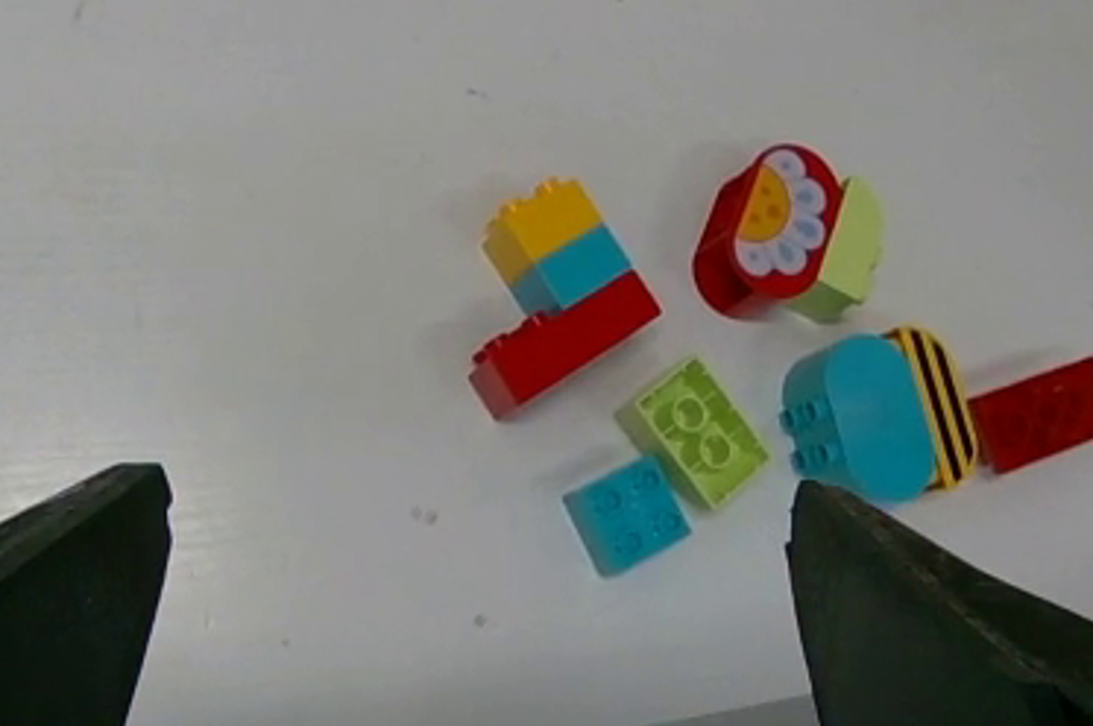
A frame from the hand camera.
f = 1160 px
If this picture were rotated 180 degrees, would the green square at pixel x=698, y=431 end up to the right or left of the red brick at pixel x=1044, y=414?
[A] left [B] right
[B] right

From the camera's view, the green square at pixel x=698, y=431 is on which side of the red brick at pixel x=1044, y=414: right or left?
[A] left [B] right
[A] left

